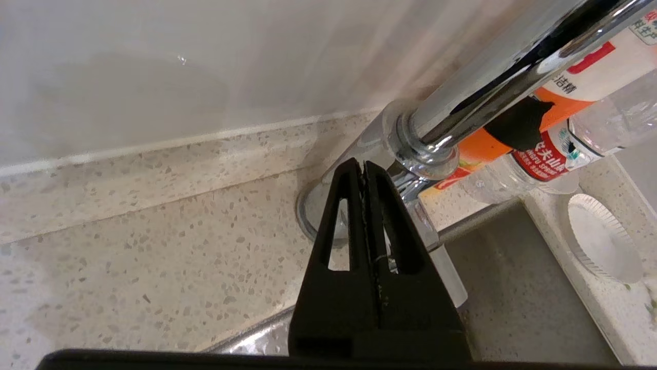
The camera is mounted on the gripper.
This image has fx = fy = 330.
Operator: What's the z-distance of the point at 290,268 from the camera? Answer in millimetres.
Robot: 216 mm.
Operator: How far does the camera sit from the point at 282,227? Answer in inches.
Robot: 8.7 in.
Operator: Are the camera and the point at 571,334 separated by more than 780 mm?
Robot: No.
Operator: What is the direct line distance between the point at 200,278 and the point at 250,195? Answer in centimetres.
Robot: 6.0 cm.
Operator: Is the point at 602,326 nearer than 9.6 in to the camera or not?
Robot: No.
